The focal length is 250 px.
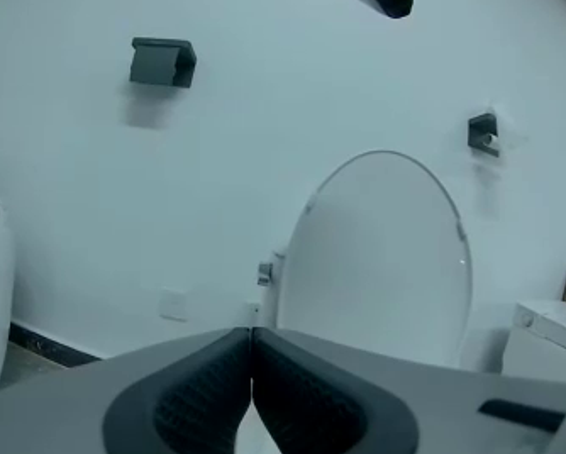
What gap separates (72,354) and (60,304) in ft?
0.63

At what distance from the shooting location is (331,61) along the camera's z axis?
2.508 ft

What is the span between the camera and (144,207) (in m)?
0.71

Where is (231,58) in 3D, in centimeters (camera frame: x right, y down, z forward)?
(-15.7, -54.7, 71.6)

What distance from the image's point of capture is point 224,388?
3.52 inches

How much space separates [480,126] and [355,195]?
79.3cm

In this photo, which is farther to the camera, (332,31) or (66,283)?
(332,31)

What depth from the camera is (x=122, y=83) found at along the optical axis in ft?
2.20

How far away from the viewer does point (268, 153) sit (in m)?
0.75

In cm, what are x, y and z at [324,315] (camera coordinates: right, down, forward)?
(7.1, 15.0, 42.6)

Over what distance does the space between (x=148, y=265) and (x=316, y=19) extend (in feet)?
3.33

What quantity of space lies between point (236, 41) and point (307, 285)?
0.79 metres

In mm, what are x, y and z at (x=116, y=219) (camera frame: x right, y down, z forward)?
(-519, -17, 700)

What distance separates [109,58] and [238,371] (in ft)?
3.36

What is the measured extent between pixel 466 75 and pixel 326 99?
66.7 cm

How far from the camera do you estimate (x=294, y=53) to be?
744 mm

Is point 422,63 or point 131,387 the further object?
point 422,63

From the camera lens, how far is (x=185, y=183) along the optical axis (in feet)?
2.37

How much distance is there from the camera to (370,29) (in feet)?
2.55

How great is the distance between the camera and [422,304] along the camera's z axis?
0.45 meters
